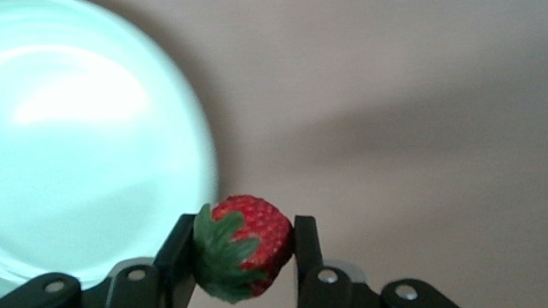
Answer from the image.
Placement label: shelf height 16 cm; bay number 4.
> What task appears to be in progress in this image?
The gripper appears to be moving a strawberry to or from a plate.
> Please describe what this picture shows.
A black gripper holds a red strawberry with green leaves beside a round, pale blue-green plate on a plain greyish surface.
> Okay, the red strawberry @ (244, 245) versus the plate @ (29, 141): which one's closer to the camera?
Going with the red strawberry.
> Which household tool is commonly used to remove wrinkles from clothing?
An iron
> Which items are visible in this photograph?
A strawberry, a pale blue-green plate and black gripper jaws
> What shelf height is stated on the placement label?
16 cm
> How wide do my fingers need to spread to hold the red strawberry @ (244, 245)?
1.2 inches wide.
